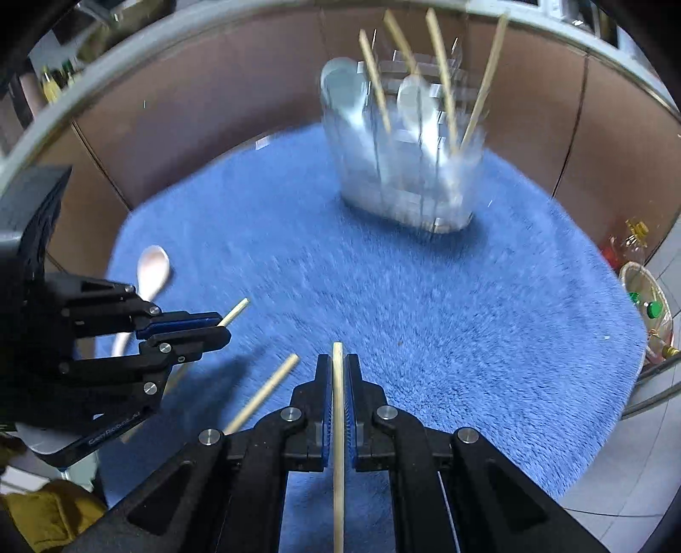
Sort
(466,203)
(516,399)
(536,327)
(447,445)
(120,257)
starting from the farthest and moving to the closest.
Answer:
1. (120,257)
2. (466,203)
3. (536,327)
4. (516,399)
5. (447,445)

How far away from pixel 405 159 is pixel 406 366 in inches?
6.00

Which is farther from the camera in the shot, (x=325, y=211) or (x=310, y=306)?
(x=325, y=211)

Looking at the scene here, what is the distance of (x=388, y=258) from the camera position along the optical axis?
0.220m

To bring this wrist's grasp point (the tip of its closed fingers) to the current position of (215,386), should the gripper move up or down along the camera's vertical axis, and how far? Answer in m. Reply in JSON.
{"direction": "down", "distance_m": 0.035}

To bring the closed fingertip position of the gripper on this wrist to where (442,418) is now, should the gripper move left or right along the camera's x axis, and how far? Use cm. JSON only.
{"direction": "right", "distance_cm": 6.8}

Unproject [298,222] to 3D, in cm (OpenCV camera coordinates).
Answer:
(-4.0, -7.7, 26.3)

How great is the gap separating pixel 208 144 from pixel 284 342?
51.0cm

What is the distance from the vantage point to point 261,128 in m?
0.496

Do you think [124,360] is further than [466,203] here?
No

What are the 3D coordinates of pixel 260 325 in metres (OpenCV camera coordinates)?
(-0.061, 0.024, 0.205)

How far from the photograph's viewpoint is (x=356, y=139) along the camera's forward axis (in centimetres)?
18.5

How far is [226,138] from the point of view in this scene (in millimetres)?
466

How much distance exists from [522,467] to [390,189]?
242 mm

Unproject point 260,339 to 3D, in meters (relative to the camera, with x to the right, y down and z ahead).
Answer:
(-0.060, 0.034, 0.198)

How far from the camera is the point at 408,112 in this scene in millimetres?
161

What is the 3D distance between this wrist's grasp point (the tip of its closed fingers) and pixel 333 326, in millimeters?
67

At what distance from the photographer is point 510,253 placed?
201mm

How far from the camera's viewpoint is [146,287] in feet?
0.797

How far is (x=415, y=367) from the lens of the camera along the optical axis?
0.169 metres

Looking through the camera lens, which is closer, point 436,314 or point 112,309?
point 112,309

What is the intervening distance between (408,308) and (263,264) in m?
0.137

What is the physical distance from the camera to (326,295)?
0.689 feet

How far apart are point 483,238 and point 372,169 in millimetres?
122

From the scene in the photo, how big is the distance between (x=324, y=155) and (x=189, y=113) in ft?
1.104

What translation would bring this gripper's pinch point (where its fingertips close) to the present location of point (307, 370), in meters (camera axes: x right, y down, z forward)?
(-0.022, 0.016, 0.050)

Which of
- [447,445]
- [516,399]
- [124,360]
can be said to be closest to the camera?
[447,445]
